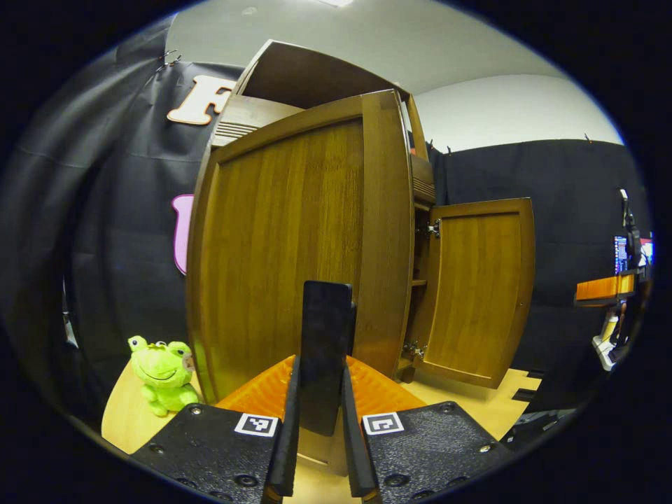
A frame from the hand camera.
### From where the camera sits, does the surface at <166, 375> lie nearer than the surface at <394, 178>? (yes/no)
no

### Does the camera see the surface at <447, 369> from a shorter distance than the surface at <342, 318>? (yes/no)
no

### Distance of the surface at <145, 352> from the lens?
259 mm

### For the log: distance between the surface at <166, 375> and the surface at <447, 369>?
660 mm

